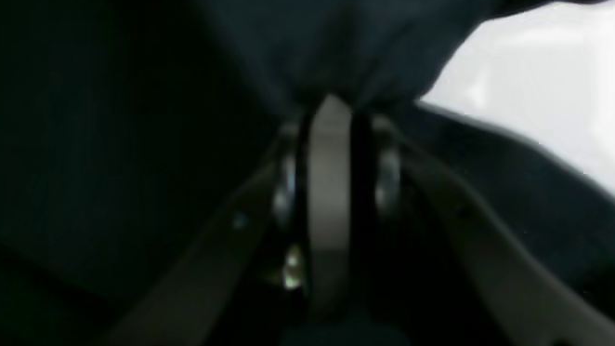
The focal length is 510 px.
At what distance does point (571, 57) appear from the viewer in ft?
0.710

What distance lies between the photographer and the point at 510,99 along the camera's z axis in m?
0.220

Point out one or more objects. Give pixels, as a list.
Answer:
- T-shirt (31, 49)

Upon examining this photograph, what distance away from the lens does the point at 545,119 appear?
217 millimetres

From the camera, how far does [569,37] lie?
21.7cm

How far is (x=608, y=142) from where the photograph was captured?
0.212 metres
